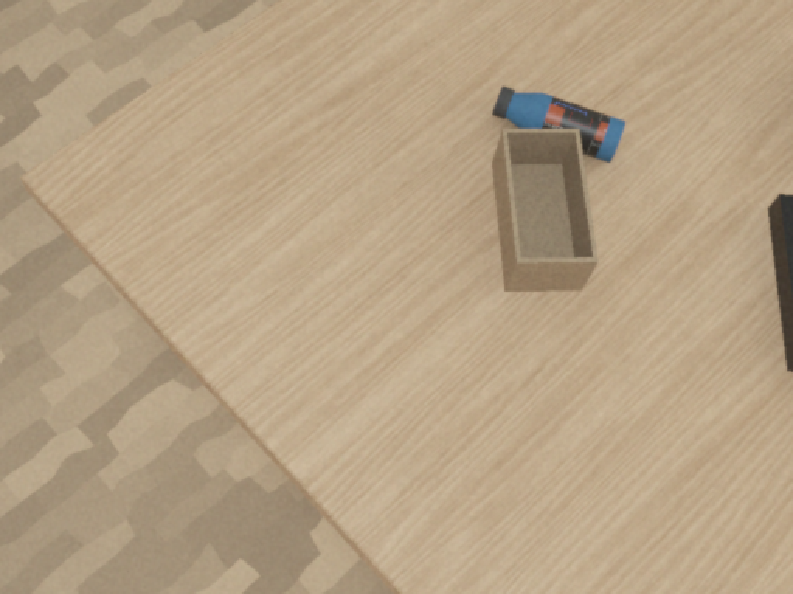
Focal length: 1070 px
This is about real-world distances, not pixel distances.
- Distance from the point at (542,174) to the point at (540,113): 2.3 inches
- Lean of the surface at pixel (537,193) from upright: 90 deg
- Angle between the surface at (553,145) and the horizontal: 90 deg
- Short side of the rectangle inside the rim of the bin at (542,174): 2.5 inches
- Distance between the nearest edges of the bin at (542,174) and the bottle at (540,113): 0.3 inches
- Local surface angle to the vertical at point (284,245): 90 deg
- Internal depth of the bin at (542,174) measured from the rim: 2.3 inches
